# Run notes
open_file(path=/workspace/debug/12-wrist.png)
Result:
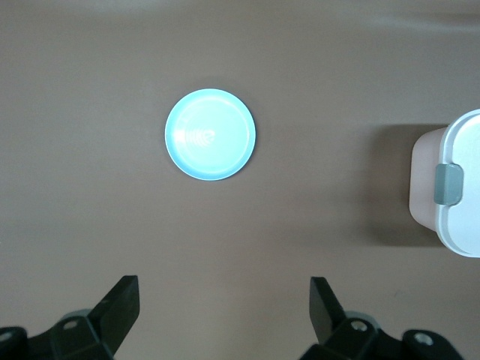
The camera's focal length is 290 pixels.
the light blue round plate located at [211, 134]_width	19 cm
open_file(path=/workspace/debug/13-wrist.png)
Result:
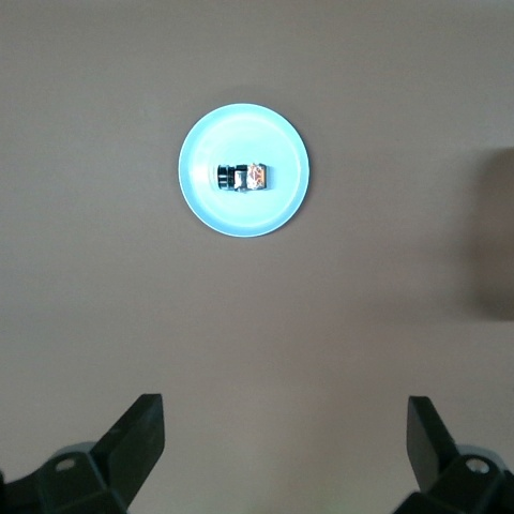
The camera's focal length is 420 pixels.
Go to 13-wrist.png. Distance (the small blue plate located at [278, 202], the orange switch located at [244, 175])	6 cm
